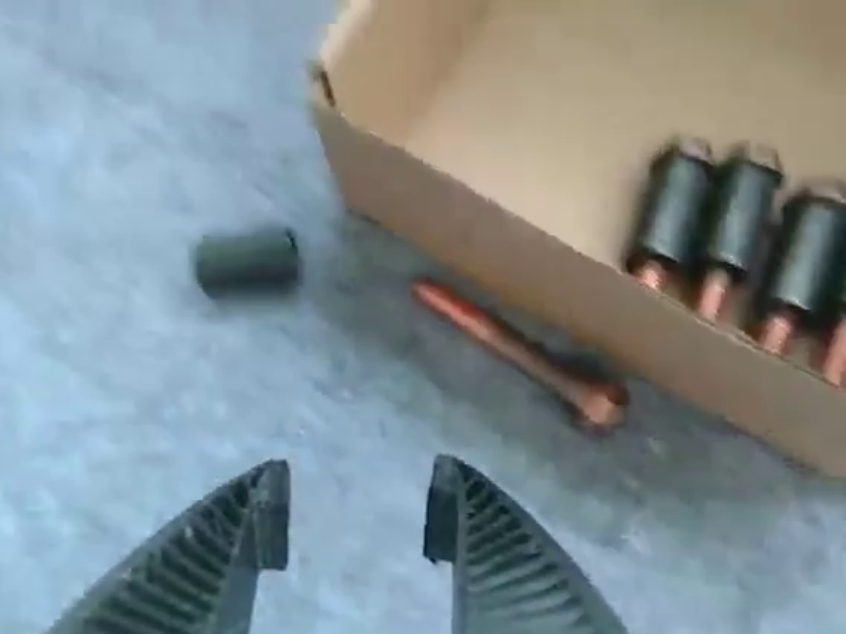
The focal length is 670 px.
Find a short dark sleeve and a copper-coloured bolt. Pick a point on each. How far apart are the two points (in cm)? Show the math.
Short dark sleeve: pixel (247, 261), depth ~ 23.4 cm
Copper-coloured bolt: pixel (519, 356), depth ~ 21.4 cm
Offset across the image ~ 9.6 cm
Depth offset = 23.4 - 21.4 = 2.0 cm
Distance = sqrt(offset across the image**2 + depth offset**2) = sqrt(9.6**2 + 2.0**2) = 9.8 cm
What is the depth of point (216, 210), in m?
0.261
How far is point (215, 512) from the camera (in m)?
0.108
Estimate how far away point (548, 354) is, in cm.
21.3
